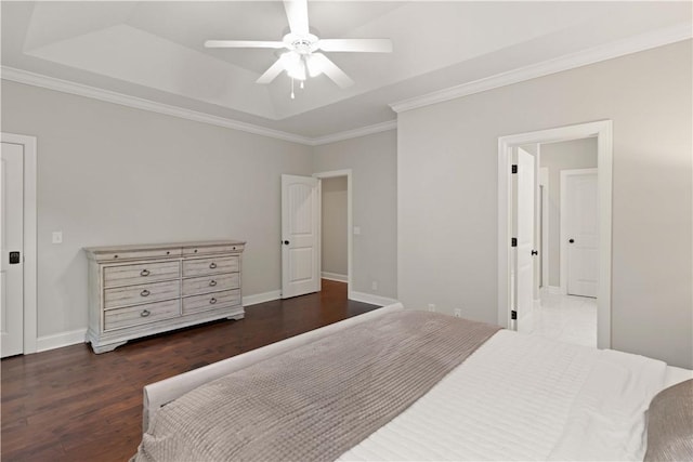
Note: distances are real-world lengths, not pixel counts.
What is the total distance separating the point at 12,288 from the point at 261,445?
12.1ft

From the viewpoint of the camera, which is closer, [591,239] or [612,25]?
[612,25]

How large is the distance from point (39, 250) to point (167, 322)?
1.40m

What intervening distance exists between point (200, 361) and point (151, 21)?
317 cm

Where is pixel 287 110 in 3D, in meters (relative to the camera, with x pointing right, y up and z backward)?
(-0.80, 1.63, -4.61)

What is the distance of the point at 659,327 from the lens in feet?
8.50

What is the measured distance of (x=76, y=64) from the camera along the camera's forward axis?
3.13 metres

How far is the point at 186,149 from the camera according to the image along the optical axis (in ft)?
14.5

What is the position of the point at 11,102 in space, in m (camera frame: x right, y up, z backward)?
(-3.17, 1.22, -3.21)

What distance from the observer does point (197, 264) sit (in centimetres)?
404

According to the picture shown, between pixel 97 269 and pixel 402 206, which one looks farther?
pixel 402 206

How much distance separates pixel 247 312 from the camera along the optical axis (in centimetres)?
474

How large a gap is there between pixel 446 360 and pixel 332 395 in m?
0.65

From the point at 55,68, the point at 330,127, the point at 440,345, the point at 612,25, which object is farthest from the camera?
the point at 330,127

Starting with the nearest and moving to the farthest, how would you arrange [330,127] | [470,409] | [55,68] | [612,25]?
[470,409], [612,25], [55,68], [330,127]

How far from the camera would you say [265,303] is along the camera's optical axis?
5.21 metres

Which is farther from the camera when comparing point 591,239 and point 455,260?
point 591,239

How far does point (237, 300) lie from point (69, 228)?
1.95 meters

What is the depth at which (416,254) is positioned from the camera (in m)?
3.97

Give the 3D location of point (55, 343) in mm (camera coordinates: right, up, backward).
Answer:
(-2949, -1142, -3441)

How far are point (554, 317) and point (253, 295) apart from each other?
13.8 feet

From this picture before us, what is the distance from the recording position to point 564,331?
3.88 metres

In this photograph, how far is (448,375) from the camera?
1.51 metres
